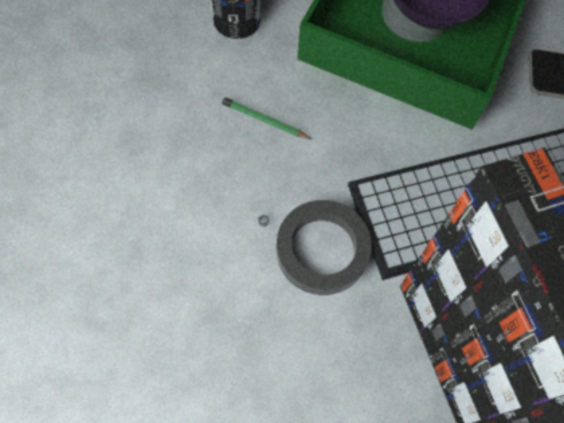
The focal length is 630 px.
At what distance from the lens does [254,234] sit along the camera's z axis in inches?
29.87

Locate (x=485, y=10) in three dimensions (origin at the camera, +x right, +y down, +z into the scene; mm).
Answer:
(305, -302, 906)

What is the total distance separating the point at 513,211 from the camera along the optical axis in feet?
1.433

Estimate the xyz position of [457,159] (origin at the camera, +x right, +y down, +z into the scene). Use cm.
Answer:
(22.6, -6.8, 79.1)

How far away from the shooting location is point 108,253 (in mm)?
745

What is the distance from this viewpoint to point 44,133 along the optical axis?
80.5 cm

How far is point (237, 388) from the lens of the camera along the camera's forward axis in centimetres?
68.9

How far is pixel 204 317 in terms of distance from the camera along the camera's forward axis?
718mm

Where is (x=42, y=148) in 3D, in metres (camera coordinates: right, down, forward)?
(-0.294, -0.078, 0.796)

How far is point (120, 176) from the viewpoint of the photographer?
78.4 centimetres

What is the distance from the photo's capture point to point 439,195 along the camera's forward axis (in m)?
0.770

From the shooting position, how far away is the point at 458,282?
0.558m
